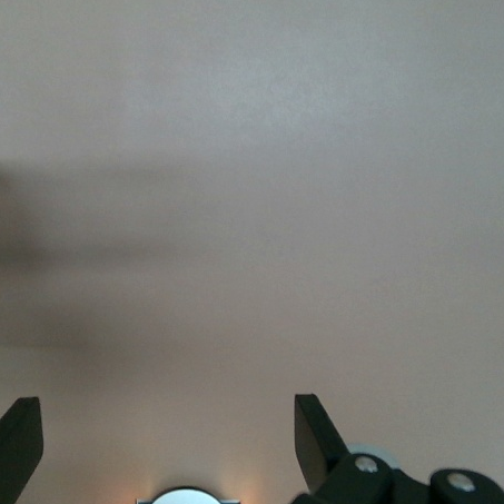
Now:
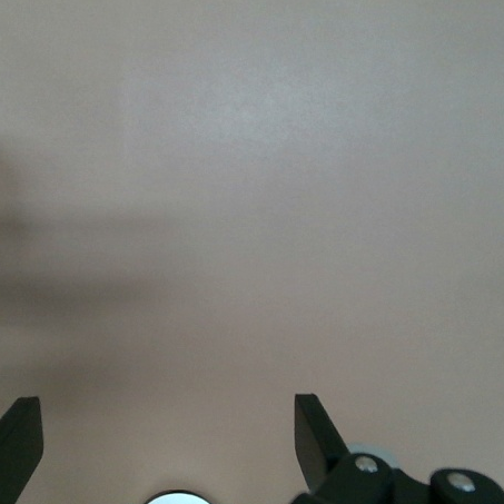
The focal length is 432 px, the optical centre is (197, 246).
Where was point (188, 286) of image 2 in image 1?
[191, 300]
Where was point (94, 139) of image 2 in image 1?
[96, 164]
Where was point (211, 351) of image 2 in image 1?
[214, 359]
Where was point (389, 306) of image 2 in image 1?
[385, 315]
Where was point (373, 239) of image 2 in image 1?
[369, 253]
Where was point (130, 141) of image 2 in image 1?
[131, 165]
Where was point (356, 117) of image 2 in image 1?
[352, 136]
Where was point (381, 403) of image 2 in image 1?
[377, 405]
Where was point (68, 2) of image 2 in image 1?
[66, 32]
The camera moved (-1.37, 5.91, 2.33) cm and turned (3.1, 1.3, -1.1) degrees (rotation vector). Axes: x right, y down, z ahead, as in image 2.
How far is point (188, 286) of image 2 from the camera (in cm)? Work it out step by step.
In image 1: (191, 300)
Lens distortion: small
Without the rotation = (191, 300) rotated by (-3.1, -1.3, 1.1) degrees = (180, 324)
Shift in y = 324 - 286 = 38 px
Pixels from centre = 324 - 246 = 78 px
Depth = (focal length · move down - pixels from centre · move ahead) / shift = (432 · 5.91 - 78 · 2.33) / 38 = (2553.12 - 181.74) / 38 = 2371.38 / 38 = 62.4 cm
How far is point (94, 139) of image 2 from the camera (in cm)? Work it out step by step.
In image 1: (96, 164)
Lens distortion: small
Without the rotation = (96, 164) rotated by (-3.1, -1.3, 1.1) degrees = (88, 186)
Shift in y = 186 - 139 = 47 px
Pixels from centre = 186 - 246 = -60 px
Depth = (focal length · move down - pixels from centre · move ahead) / shift = (432 · 5.91 - (-60) · 2.33) / 47 = (2553.12 - (-139.8)) / 47 = 2692.92 / 47 = 57.3 cm
